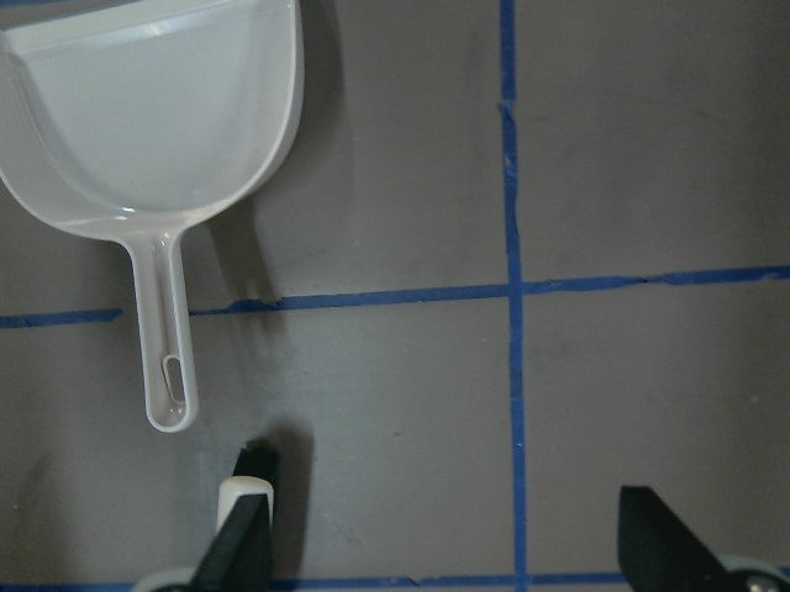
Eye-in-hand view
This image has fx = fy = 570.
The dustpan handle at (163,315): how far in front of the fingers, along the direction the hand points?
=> roughly 0.216m
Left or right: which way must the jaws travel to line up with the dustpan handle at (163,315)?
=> left
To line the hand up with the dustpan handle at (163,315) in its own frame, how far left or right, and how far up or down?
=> left 0.165m, up 0.022m
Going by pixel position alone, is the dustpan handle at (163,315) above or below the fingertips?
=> above
